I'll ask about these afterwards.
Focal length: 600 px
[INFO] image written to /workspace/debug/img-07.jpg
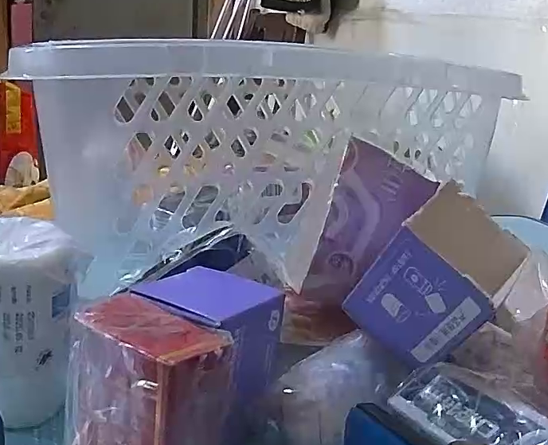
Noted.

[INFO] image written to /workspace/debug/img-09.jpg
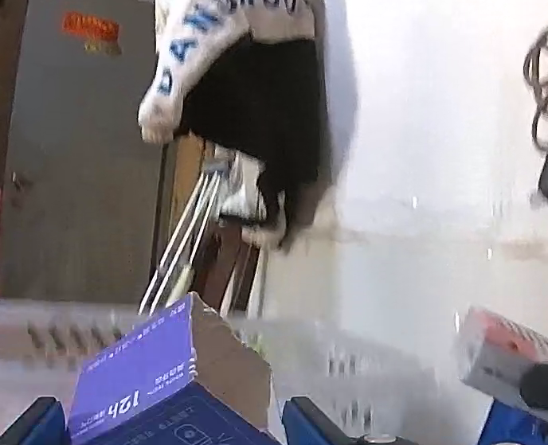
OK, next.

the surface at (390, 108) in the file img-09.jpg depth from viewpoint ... 1301 millimetres
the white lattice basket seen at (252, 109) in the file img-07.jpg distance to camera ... 266 millimetres
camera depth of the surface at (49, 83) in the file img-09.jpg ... 2602 millimetres
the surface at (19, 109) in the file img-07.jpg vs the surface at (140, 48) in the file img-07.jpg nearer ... the surface at (140, 48) in the file img-07.jpg
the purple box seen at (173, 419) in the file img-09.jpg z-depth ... 125 millimetres
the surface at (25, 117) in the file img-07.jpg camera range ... 2405 millimetres
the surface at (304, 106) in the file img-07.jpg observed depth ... 273 millimetres
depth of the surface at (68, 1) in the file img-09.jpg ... 2632 millimetres
